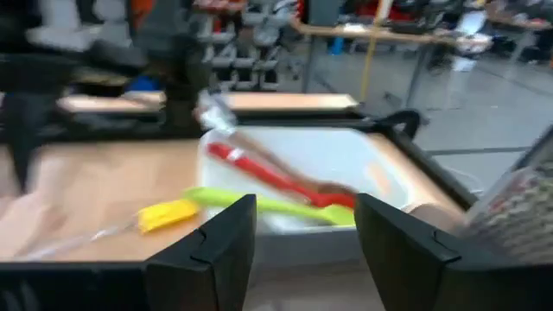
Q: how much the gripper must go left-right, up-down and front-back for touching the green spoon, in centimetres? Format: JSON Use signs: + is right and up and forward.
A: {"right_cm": 4.5, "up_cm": -9.4, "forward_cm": 14.2}
